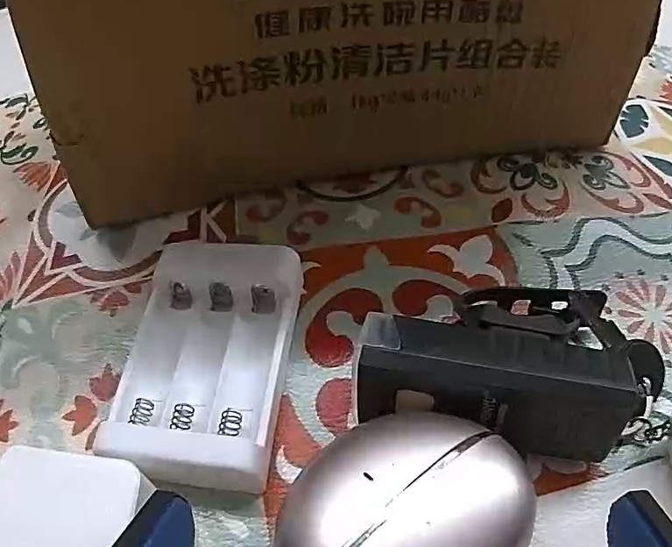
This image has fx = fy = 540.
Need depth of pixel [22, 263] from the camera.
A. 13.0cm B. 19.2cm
B
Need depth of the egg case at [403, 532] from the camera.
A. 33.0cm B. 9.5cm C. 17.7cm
B
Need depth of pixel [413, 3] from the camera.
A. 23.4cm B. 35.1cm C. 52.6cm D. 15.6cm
D
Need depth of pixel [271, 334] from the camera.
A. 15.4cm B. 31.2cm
A
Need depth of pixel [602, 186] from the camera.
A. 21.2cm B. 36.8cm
A
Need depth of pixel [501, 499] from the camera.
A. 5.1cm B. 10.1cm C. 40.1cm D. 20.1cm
B
